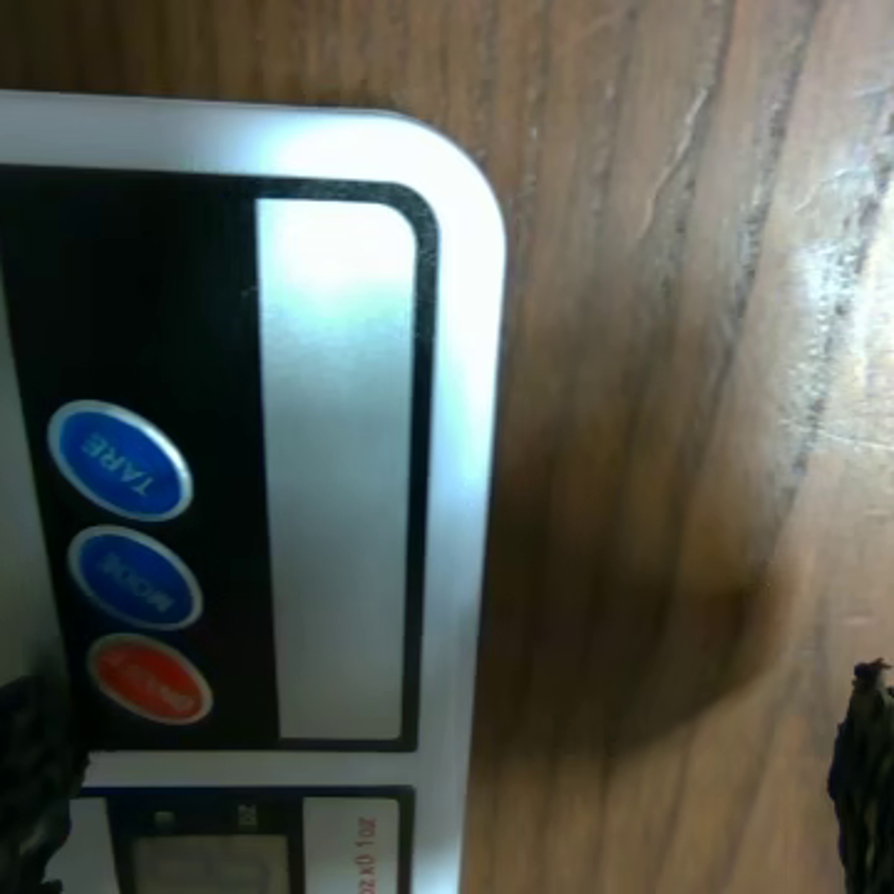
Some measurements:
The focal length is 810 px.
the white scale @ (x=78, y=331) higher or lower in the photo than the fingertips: Higher.
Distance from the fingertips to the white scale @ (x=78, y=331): 6.0 cm.
